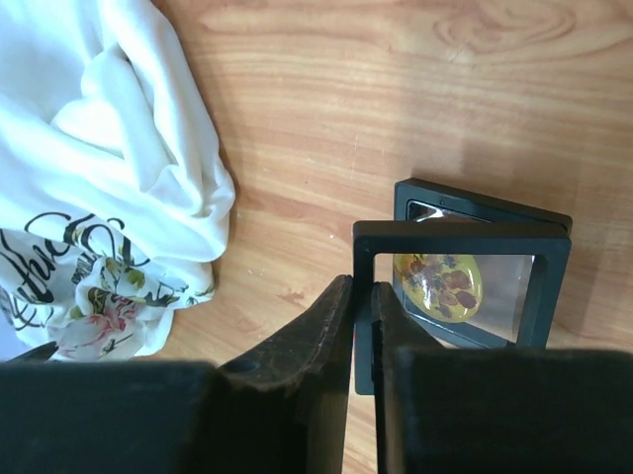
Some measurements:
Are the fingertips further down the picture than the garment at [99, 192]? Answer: yes
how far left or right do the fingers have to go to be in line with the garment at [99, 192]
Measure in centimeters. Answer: left 15.7
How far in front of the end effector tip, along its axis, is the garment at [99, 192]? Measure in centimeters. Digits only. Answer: 9.2
